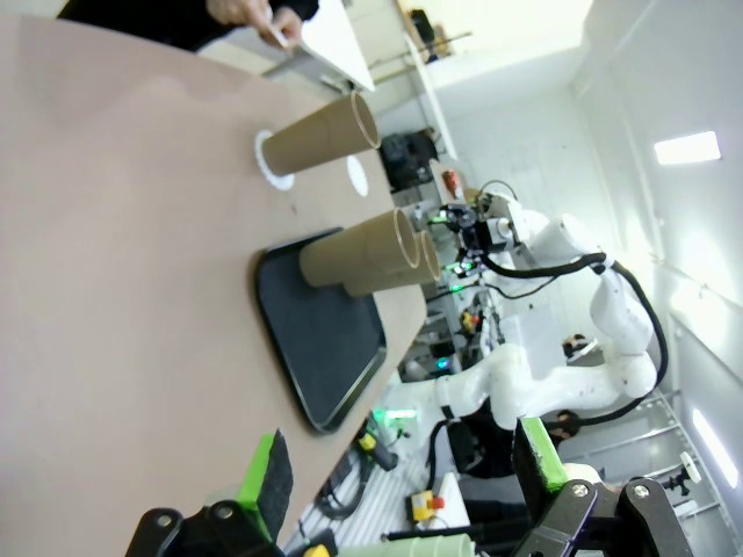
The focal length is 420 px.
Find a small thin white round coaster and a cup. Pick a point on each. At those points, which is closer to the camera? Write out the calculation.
Small thin white round coaster: pixel (282, 182), depth ≈ 62.6 cm
Cup: pixel (341, 130), depth ≈ 53.9 cm
Compare the depths: 53.9 < 62.6
Closer to the camera: cup
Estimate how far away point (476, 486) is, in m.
3.219
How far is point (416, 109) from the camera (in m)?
3.785
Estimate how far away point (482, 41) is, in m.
3.973
